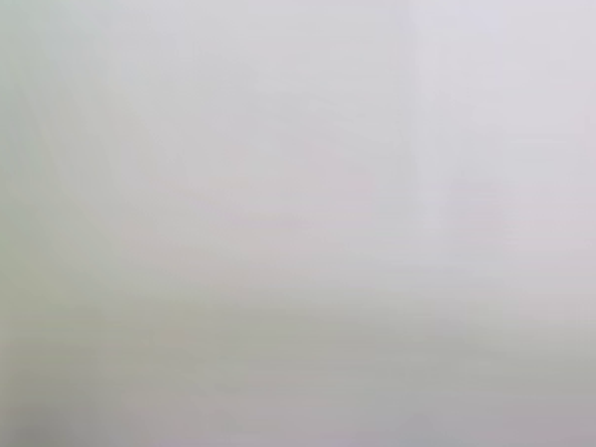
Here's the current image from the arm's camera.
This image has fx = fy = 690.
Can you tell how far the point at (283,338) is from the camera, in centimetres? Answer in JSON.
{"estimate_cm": 63.9}

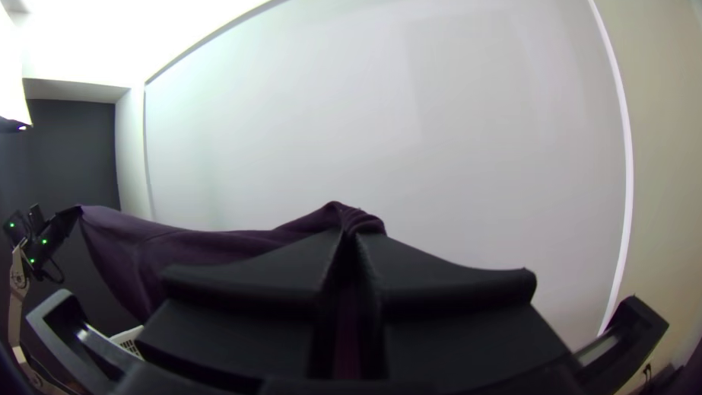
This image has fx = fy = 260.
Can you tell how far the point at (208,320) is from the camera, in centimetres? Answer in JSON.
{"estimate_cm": 3.7}

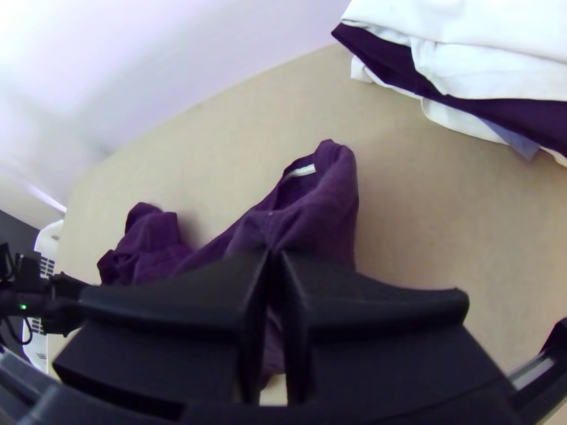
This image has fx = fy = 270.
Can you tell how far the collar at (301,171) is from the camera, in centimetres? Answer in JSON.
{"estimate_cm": 28.8}

